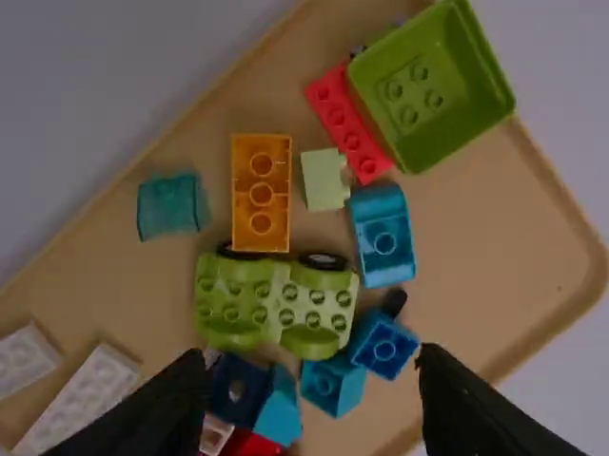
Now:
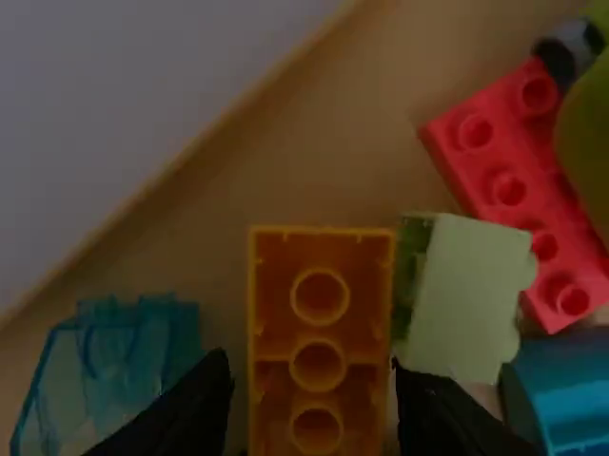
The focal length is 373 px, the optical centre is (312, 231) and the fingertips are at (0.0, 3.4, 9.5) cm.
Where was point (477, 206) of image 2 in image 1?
[326, 126]
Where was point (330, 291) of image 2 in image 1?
[266, 162]
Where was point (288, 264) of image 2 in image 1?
[248, 151]
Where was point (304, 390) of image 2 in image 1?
[255, 205]
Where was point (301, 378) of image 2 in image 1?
[254, 200]
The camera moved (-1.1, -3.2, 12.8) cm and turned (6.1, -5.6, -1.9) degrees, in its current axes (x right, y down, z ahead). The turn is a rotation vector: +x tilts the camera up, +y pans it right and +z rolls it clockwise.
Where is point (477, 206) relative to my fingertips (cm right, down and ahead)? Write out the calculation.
In image 1: (326, 126)
Lens distortion: small
Corrected for the turn = (326, 126) rotated by (-6.1, 5.6, 1.9) degrees = (365, 168)
Parallax in x = 365 - 477 = -112 px
Pixels from centre = 365 - 312 = 53 px
Depth = (focal length × move right - pixels from centre × move ahead) / parallax = (373 × (-1.1) - 53 × 12.8) / (-112) = (-410.3 - 678.4) / (-112) = -1088.7 / (-112) = 9.7 cm
Right of the camera = (x - centre x) × depth / focal length = (477 - 312) × 9.7 / 373 = 4.3 cm
Down from the camera = (y - centre y) × depth / focal length = (206 - 231) × 9.7 / 373 = -0.7 cm
From the fingertips = (right, down, depth) - fingertips = (4.3, -0.7, 9.7) - (0.0, 3.4, 9.5) = (4.3, -4.1, 0.2) cm
Is that point where the fingertips would close? no
